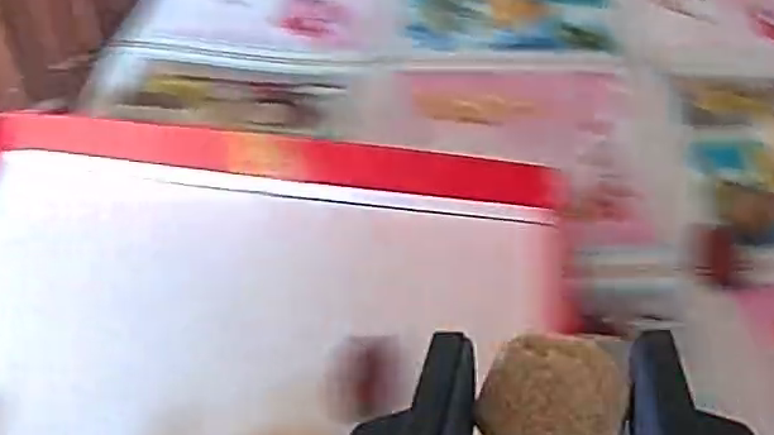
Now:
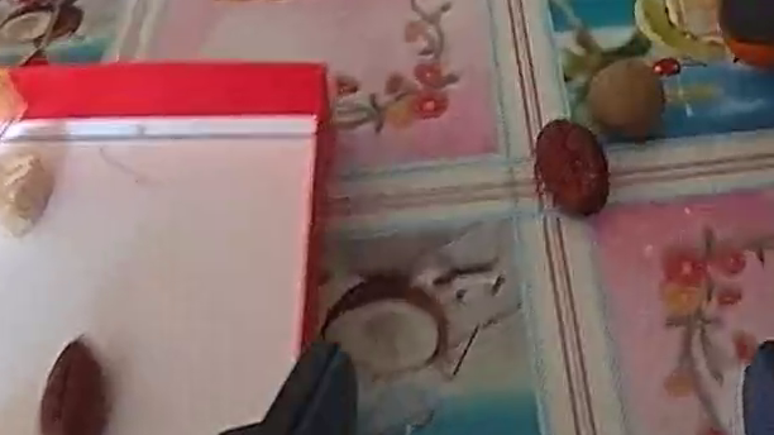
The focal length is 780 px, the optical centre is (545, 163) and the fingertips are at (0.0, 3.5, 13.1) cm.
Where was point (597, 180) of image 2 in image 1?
[736, 266]
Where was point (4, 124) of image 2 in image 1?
[267, 179]
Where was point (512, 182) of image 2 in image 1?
[672, 264]
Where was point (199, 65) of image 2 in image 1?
[458, 159]
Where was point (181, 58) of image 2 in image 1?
[441, 153]
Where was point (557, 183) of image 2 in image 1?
[709, 266]
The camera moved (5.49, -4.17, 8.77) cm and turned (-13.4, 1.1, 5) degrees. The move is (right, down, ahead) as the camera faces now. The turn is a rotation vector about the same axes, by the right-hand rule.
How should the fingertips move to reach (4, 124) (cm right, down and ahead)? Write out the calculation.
In image 1: (267, 179)
Lens distortion: too large to triangulate
Estimated depth ≈ 21.3 cm
Right of the camera ≈ -17.9 cm
Down from the camera ≈ -1.3 cm
Offset = (right, down, depth) − fingertips = (-17.9, -1.3, 21.3) − (0.0, 3.5, 13.1) = (-17.9, -4.8, 8.2) cm
Between the fingers? no
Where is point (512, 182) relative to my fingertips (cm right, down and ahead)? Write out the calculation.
In image 1: (672, 264)
Lens distortion: small
Corrected for the turn = (672, 264) rotated by (13.4, -1.1, -5) degrees = (657, 70)
Shift in x = 657 − 512 = 145 px
Pixels from centre = 657 − 545 = 112 px
Depth = (focal length × move right − pixels from centre × move ahead) ÷ shift = (780 × 5.49 − 112 × 8.77) ÷ 145 = (4282.2 − 982.24) ÷ 145 = 3299.96 ÷ 145 = 22.8 cm
Right of the camera = (x − centre x) × depth ÷ focal length = (512 − 545) × 22.8 ÷ 780 = -1.0 cm
Down from the camera = (y − centre y) × depth ÷ focal length = (182 − 163) × 22.8 ÷ 780 = 0.6 cm
Offset = (right, down, depth) − fingertips = (-1.0, 0.6, 22.8) − (0.0, 3.5, 13.1) = (-1.0, -2.9, 9.7) cm
Between the fingers? no
